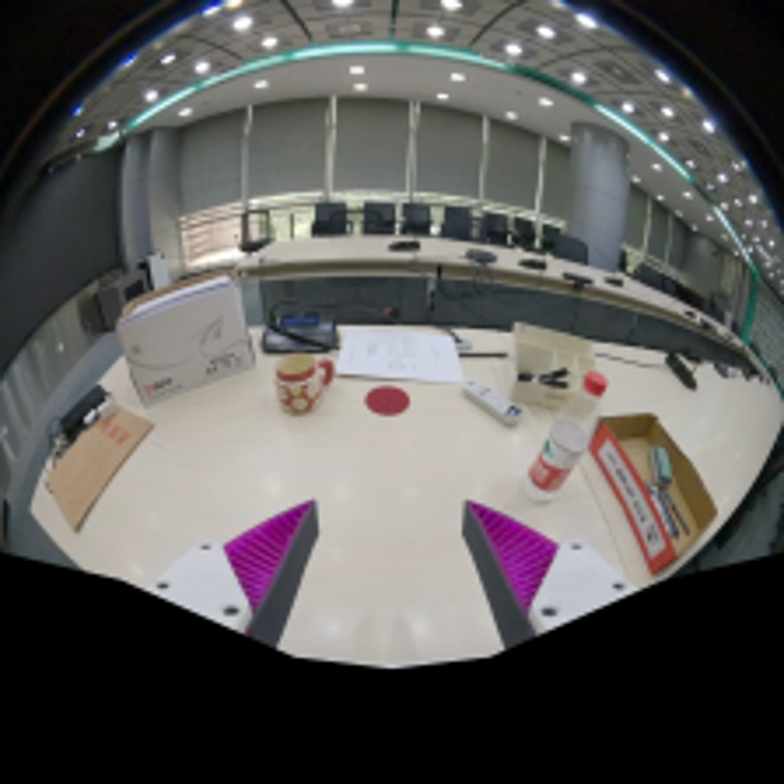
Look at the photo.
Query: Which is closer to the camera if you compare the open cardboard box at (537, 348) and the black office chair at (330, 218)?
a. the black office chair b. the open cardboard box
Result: b.
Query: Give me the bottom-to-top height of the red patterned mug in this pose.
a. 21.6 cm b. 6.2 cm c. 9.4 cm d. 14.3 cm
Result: c.
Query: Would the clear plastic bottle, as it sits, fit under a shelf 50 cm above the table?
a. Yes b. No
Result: a.
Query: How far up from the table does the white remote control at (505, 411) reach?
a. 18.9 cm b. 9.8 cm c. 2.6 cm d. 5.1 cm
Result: c.
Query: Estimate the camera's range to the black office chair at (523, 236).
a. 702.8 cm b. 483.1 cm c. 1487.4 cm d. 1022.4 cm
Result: b.
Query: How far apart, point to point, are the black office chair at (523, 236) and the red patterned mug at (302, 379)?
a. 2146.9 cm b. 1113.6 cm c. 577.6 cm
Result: c.
